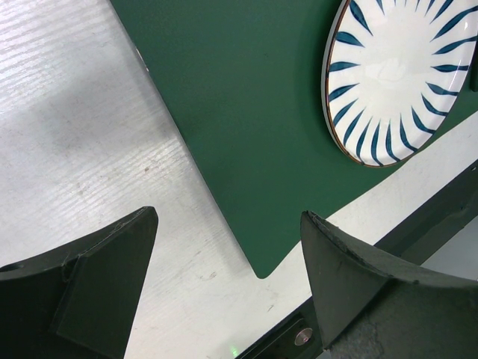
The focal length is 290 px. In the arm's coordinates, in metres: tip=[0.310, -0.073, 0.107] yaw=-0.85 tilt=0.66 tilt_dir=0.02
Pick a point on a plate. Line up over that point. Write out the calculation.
Plate: pixel (397, 59)
Spot straight below the gripper: (178, 161)
Gap right in the picture ≈ 0.218 m
Gap up in the picture ≈ 0.075 m
Picture right, in the arm's axes = (cos(yaw), sin(yaw)) = (cos(-0.85), sin(-0.85)) = (0.660, -0.751)
Picture up, in the arm's axes = (-sin(yaw), cos(yaw)) = (0.751, 0.660)
Move = gap right · picture right + gap up · picture up = 0.218 · (0.660, -0.751) + 0.075 · (0.751, 0.660) = (0.200, -0.114) m
Target = tip + move = (0.310, -0.073) + (0.200, -0.114) = (0.510, -0.187) m
Distance to move = √(0.200² + (-0.114)²) = 0.230 m
Lined up before the move (within 0.02 m)? 0.230 ≥ 0.02, so no
